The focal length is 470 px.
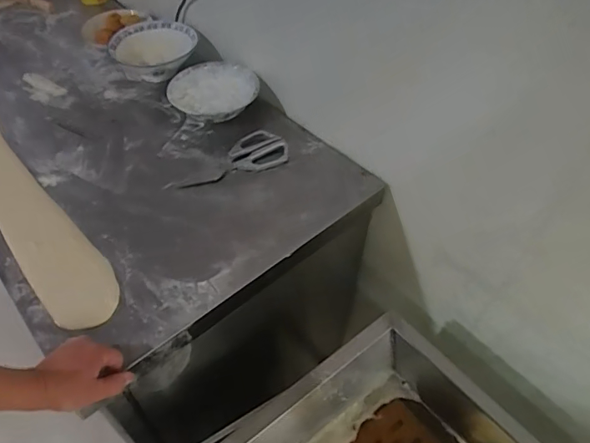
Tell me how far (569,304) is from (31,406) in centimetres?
72.5

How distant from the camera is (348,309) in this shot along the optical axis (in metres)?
1.094

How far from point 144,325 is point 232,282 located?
13.9cm

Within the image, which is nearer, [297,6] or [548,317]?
[548,317]

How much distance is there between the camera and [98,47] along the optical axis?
3.286ft

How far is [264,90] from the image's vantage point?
0.983 m

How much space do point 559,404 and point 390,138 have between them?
82.1 centimetres

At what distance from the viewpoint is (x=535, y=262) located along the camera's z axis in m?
0.749

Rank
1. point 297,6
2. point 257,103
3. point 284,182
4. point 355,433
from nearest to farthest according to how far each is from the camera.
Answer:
point 355,433 < point 284,182 < point 257,103 < point 297,6

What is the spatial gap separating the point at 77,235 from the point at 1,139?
332 millimetres

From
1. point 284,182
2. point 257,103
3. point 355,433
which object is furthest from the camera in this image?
point 257,103

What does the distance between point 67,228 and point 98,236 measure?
53 millimetres

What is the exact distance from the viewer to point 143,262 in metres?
0.704

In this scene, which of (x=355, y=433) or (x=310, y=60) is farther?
(x=310, y=60)

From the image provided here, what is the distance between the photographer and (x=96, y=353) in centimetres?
55.5

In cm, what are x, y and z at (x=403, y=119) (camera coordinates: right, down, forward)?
(29.8, -28.3, 136.9)

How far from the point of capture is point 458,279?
0.831 m

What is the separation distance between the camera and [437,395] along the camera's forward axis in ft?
2.627

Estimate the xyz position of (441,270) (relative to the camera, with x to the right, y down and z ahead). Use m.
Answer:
(0.246, 0.083, 0.839)

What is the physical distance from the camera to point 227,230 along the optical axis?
29.77 inches

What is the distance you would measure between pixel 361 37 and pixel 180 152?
59.0 cm

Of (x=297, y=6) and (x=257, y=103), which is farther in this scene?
(x=297, y=6)

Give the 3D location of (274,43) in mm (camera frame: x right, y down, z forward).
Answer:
(-51, -431, 1155)
